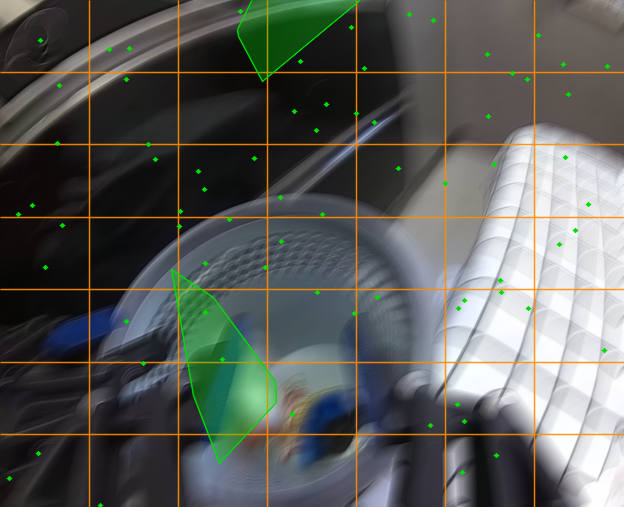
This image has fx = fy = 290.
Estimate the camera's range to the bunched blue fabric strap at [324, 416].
320 mm
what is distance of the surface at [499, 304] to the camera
176 mm
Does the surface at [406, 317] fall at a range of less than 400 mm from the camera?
yes
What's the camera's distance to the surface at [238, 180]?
382 mm
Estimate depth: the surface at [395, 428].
65 mm
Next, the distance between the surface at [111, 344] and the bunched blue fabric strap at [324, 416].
258 mm
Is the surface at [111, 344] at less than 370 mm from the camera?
yes
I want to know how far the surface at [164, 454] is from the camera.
47 mm
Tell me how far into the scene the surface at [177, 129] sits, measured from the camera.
284 mm
